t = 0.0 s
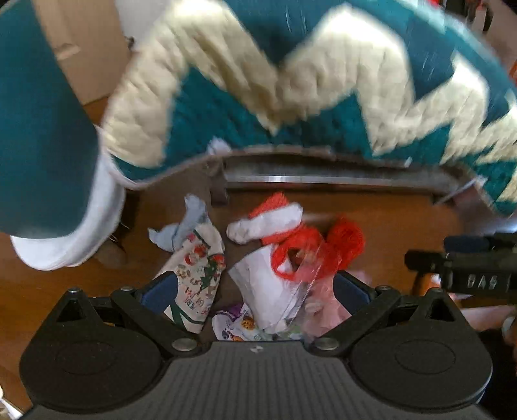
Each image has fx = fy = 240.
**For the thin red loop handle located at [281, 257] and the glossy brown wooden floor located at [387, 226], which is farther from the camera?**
The glossy brown wooden floor

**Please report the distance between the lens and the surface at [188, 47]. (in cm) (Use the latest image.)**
15.1 centimetres

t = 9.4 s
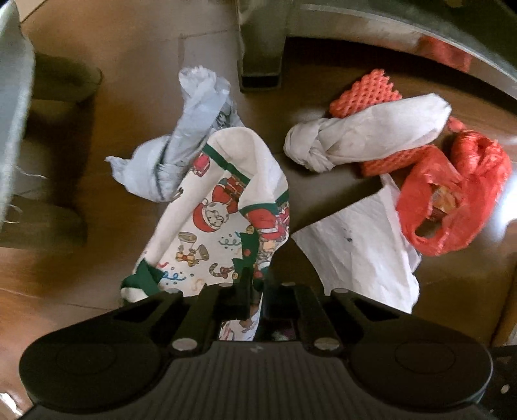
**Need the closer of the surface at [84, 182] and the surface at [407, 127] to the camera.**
The surface at [407, 127]

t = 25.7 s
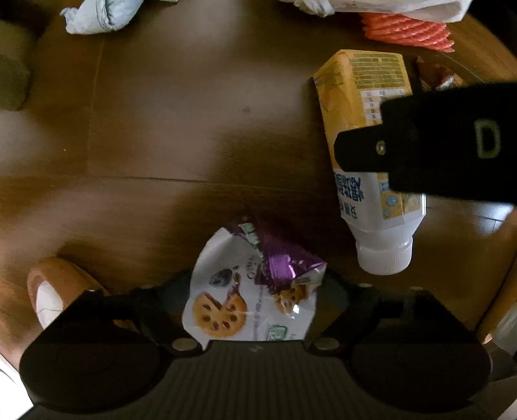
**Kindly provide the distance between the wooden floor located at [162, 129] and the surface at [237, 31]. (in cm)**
8.4 centimetres

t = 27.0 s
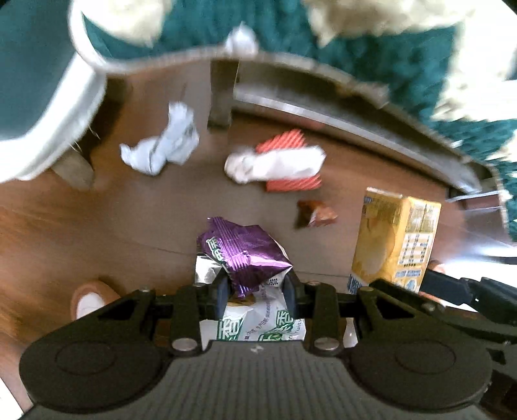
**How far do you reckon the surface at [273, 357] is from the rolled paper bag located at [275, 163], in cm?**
32.5 centimetres

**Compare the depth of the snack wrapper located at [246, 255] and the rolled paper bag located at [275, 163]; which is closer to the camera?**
The snack wrapper

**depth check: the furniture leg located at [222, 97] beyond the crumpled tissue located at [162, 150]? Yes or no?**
No

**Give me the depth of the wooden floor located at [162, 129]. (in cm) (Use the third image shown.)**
14.6 centimetres

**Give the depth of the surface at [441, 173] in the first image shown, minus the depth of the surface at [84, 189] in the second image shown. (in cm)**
25.8 centimetres

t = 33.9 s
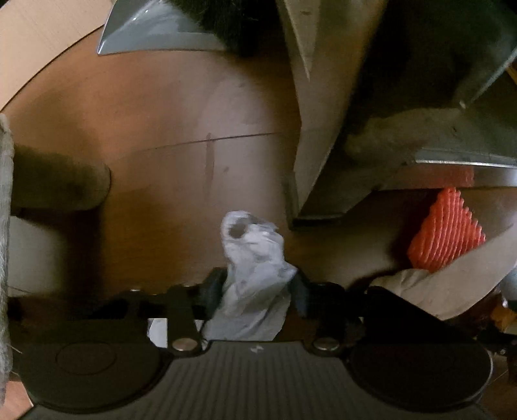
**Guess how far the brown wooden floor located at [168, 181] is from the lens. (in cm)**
17.9 centimetres

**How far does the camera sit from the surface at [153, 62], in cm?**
20.8 centimetres

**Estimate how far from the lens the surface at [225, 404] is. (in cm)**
3.8 centimetres

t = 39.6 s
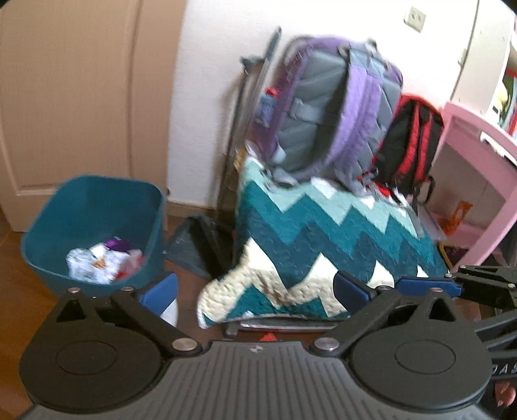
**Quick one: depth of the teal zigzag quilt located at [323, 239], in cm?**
53.1 centimetres

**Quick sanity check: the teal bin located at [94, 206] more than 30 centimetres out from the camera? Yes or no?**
Yes

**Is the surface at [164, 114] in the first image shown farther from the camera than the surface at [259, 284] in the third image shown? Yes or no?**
Yes

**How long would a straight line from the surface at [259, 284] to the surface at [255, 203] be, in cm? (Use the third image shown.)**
5.4 centimetres

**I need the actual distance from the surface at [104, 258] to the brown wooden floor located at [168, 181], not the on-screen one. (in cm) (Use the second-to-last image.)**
8.5 centimetres

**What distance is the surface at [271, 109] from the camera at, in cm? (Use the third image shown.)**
14.5 centimetres

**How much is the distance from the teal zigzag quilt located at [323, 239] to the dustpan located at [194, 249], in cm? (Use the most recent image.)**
53.9 centimetres

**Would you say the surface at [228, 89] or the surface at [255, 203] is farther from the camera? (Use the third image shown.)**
The surface at [255, 203]

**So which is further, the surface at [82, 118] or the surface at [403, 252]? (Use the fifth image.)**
The surface at [82, 118]

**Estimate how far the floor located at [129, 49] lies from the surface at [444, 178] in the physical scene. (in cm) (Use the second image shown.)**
33.8 centimetres

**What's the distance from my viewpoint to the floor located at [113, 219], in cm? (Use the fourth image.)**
35.1 centimetres

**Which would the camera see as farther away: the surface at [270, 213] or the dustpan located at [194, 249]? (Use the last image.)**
The dustpan located at [194, 249]

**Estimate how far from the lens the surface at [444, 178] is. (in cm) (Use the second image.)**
16.9 centimetres

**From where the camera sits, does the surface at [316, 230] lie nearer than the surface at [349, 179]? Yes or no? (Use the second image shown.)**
Yes

